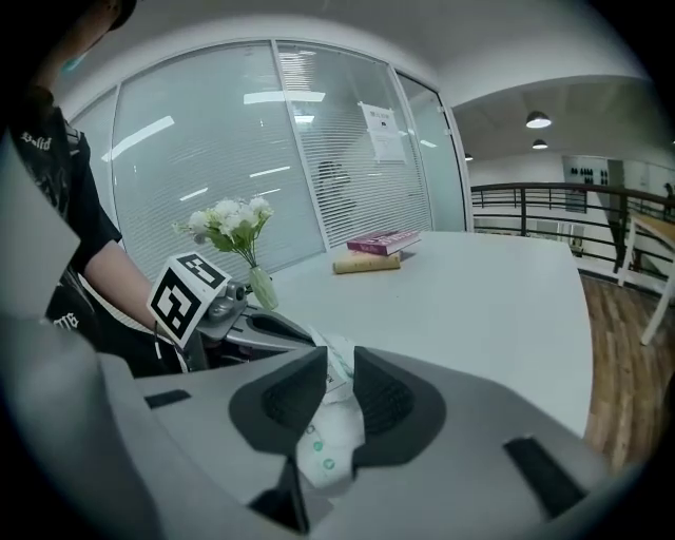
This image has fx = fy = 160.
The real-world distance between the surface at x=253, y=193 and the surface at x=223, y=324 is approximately 0.809 m.
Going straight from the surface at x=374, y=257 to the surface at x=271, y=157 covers 0.777 m.
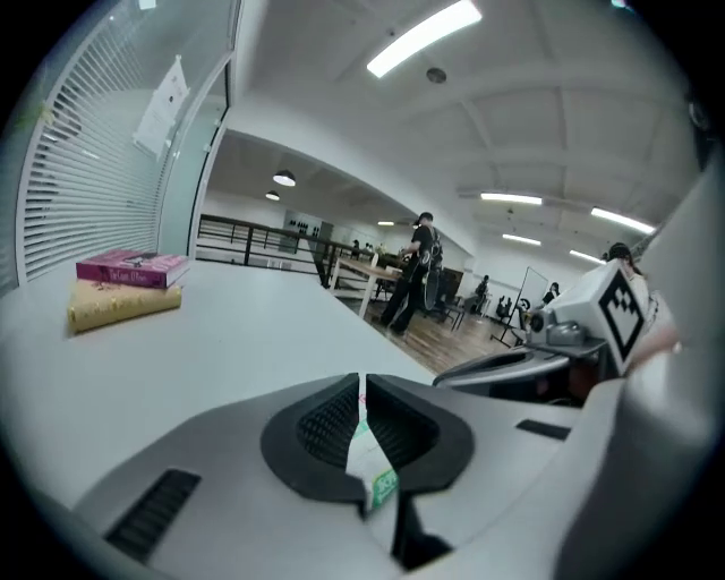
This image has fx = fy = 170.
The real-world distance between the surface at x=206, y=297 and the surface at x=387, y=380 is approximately 0.452 m.
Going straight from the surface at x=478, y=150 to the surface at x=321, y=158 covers 3.106 m.
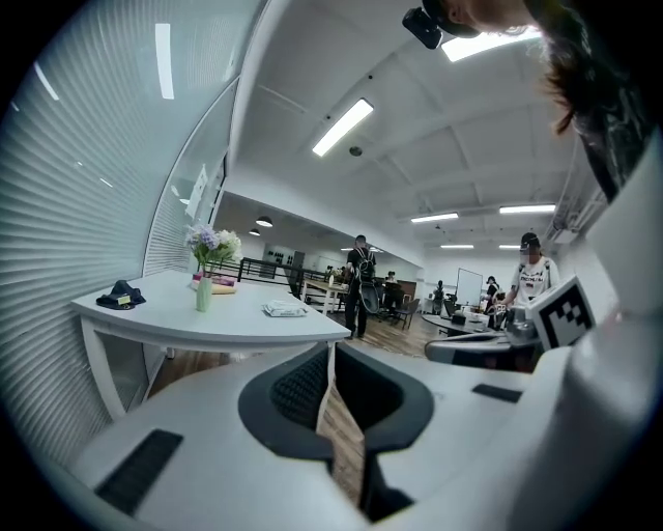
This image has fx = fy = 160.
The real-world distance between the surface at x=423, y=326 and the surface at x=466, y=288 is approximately 1.629 m.
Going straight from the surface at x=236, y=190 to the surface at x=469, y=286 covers 6.011 m.
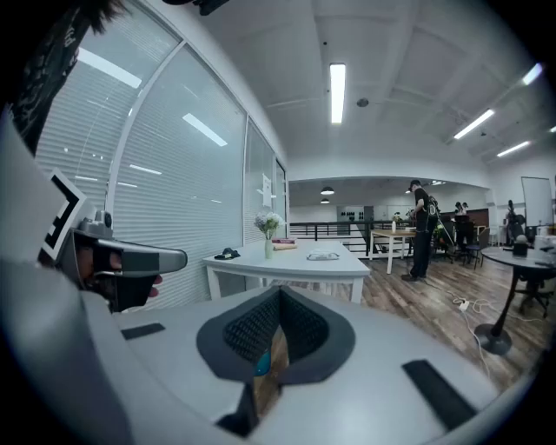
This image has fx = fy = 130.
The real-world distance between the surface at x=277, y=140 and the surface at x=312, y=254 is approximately 2.731 m.
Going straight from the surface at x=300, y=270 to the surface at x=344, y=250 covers 0.552 m.
